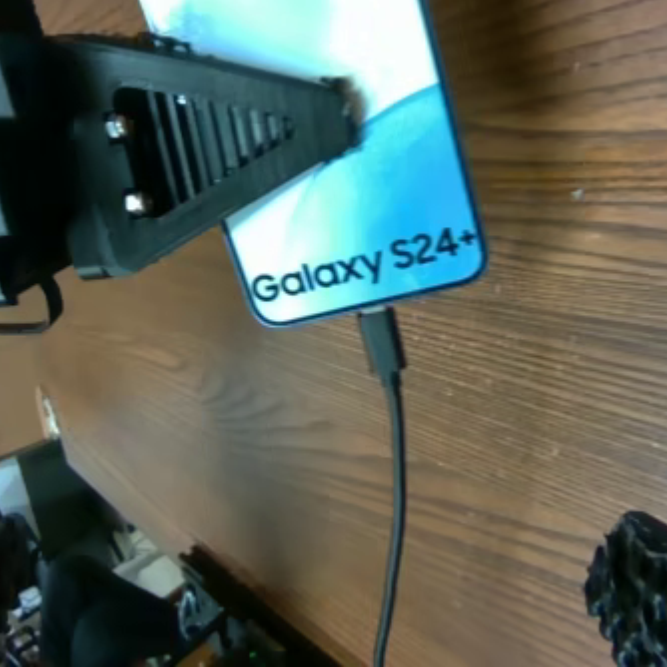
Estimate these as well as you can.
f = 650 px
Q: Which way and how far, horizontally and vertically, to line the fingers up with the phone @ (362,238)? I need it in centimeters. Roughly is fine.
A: Just 1cm right and 1cm up.
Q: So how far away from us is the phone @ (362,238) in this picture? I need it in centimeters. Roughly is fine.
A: Looks like 19cm.
